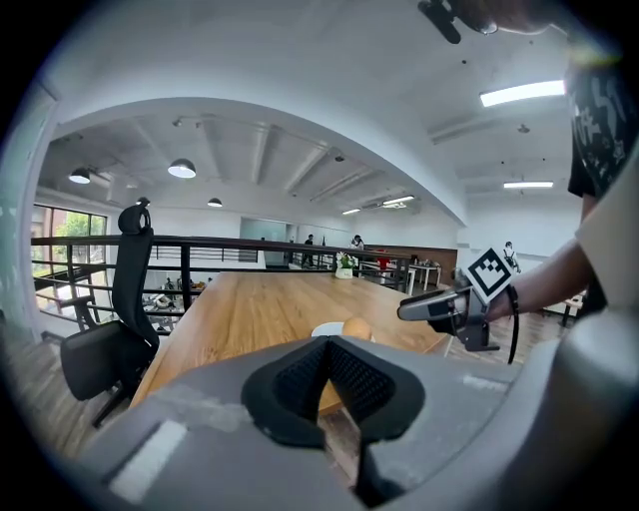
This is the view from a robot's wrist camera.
Q: Which sits further from the lens, the bun seen at (356,328) or the point at (283,257)?
A: the point at (283,257)
Q: Need the closer of the point at (292,154) and the point at (418,222) to the camera.
A: the point at (292,154)
Q: From where this photo was taken, how far away is the point at (352,258)?
A: about 1.07 meters
Q: Compare the depth of the point at (448,258) and the point at (393,316); which is closer to the camera?
A: the point at (393,316)
Q: Work out how far the point at (340,280) is from the camera's viewpoint.
A: about 1.01 meters
Q: Taking depth into account, what's the distance between the bun seen at (356,328) and the point at (340,280)?
A: about 0.71 meters
